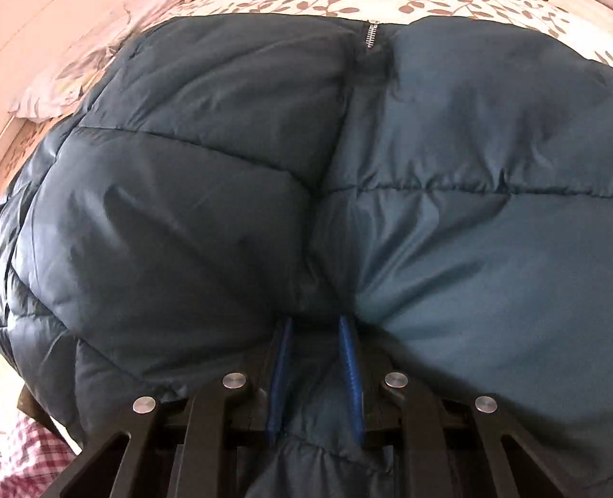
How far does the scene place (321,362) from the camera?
0.340 feet

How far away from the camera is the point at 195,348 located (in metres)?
0.099

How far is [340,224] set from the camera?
0.108 meters

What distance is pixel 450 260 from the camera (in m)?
0.087

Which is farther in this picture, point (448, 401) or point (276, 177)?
point (276, 177)

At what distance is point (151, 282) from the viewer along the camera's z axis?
0.096 meters

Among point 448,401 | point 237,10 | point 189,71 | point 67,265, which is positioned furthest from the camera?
point 237,10

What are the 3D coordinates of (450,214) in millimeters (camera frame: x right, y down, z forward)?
(47, -11, 88)

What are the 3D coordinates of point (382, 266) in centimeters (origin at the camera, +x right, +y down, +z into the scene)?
(2.6, 0.6, 10.0)

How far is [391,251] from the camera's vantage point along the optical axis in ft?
0.321

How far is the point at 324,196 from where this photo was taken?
0.117 meters

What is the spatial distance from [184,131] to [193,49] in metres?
0.058

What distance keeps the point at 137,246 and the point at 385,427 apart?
99mm

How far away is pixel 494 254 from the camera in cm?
7.9

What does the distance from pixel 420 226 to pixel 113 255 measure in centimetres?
11.1

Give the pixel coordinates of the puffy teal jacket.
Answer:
[460, 171]

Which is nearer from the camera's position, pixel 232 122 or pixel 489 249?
pixel 489 249

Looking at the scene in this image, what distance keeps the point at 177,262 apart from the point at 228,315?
0.027 m
